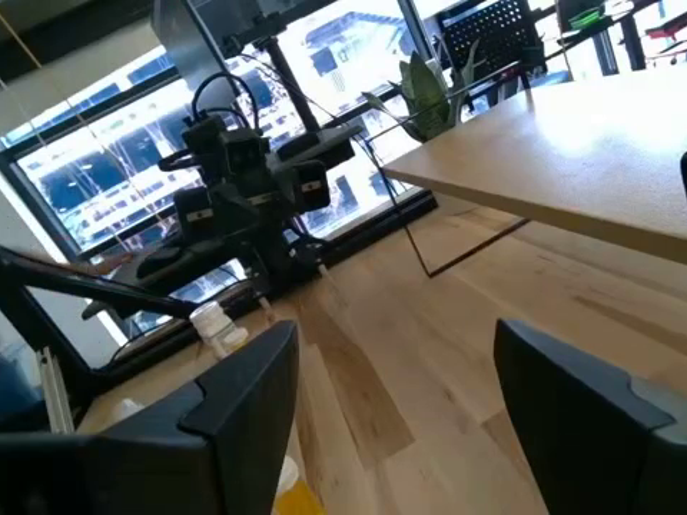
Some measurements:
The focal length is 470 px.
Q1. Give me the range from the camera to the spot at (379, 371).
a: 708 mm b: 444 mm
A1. b

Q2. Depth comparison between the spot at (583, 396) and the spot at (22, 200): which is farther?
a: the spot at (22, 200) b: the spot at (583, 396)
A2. a

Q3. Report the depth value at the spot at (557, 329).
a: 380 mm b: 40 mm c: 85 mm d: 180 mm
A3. a

